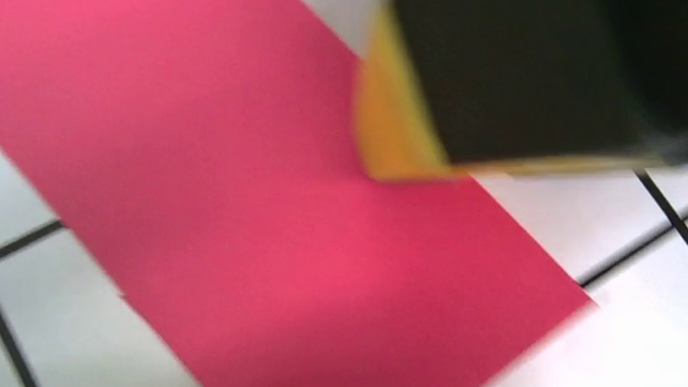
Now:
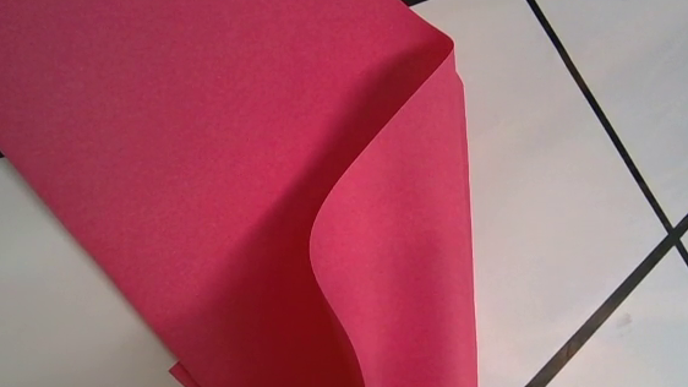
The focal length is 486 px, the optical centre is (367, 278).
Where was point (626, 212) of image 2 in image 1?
[617, 201]
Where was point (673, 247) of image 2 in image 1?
[675, 233]
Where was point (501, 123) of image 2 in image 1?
hidden
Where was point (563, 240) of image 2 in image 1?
[538, 228]
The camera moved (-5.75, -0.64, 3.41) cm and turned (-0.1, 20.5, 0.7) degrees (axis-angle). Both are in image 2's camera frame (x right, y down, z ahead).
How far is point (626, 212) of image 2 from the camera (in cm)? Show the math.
In image 1: (617, 201)
Lens distortion: small
Without the rotation = (617, 201) rotated by (0.1, -20.5, -0.7) degrees = (423, 206)
Parallax in x = 423 − 626 = -203 px
Pixels from centre = 423 − 367 = 56 px
Depth = (focal length × move right − pixels from centre × move ahead) / parallax = (486 × (-5.75) − 56 × 3.41) / (-203) = (-2794.5 − 190.96) / (-203) = -2985.46 / (-203) = 14.7 cm
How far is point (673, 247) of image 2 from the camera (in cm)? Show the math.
In image 1: (675, 233)
Lens distortion: small
Without the rotation = (675, 233) rotated by (0.1, -20.5, -0.7) degrees = (469, 236)
Parallax in x = 469 − 673 = -204 px
Pixels from centre = 469 − 367 = 102 px
Depth = (focal length × move right − pixels from centre × move ahead) / parallax = (486 × (-5.75) − 102 × 3.41) / (-204) = (-2794.5 − 347.82) / (-204) = -3142.32 / (-204) = 15.4 cm
